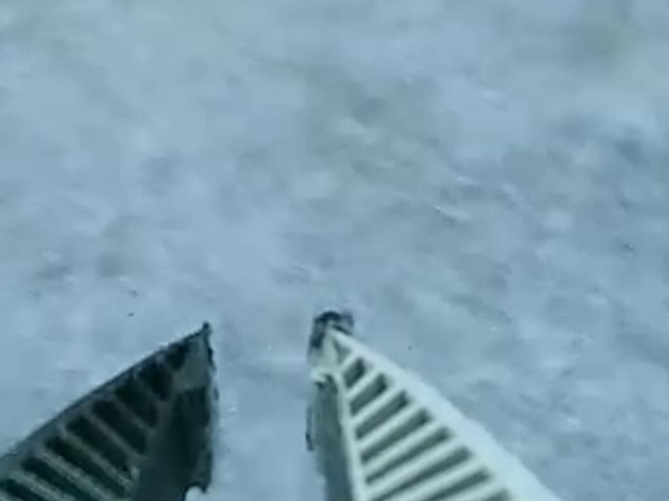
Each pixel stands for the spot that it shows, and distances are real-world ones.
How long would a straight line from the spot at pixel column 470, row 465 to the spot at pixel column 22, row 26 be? approx. 0.143 m
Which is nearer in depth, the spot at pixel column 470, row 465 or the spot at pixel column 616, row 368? the spot at pixel column 470, row 465
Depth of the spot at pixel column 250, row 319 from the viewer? approx. 0.173 m
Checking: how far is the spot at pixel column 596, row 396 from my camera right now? approx. 0.153 m
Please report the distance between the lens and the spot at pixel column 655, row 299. approx. 0.152 m
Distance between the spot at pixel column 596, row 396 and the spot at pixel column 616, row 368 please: approx. 0.005 m
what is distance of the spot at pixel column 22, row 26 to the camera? approx. 0.199 m
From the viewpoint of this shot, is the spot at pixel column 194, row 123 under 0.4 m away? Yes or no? yes
